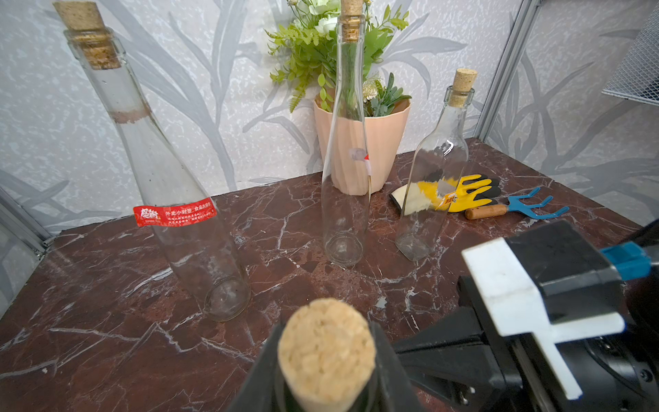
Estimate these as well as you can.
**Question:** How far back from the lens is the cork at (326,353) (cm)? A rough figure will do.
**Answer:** 7

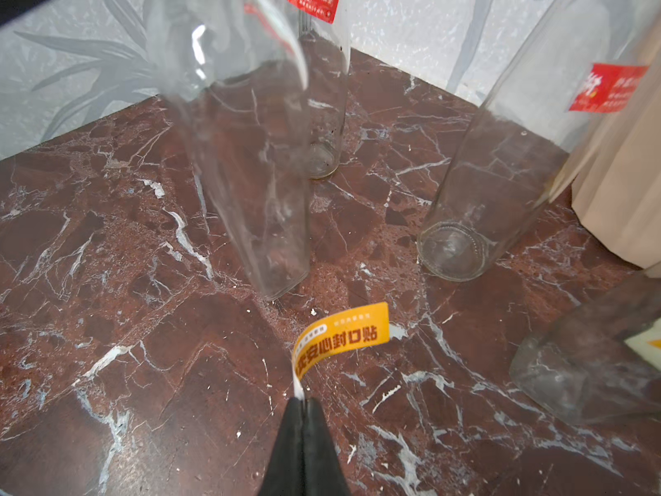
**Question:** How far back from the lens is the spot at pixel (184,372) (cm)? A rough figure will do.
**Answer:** 24

